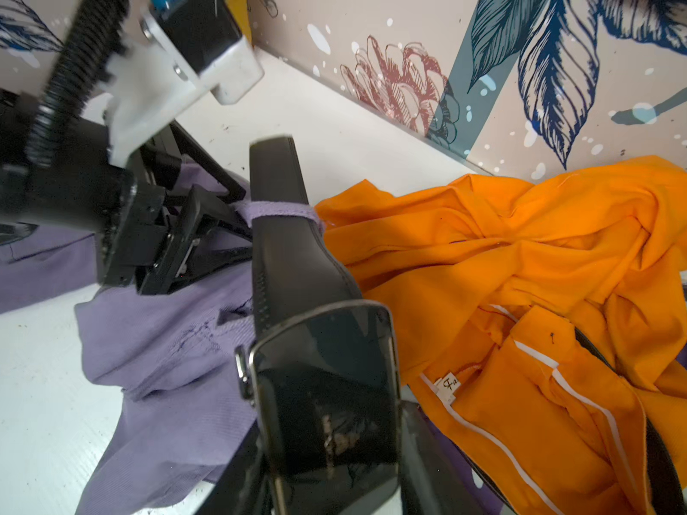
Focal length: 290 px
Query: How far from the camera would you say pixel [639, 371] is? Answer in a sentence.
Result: Its depth is about 29.2 cm.
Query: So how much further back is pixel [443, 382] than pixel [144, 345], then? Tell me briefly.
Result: Around 14.8 cm, I think.
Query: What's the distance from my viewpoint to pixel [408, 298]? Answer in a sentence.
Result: The camera is 32.1 cm from pixel [408, 298].
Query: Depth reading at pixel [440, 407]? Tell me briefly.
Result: Roughly 31.1 cm.
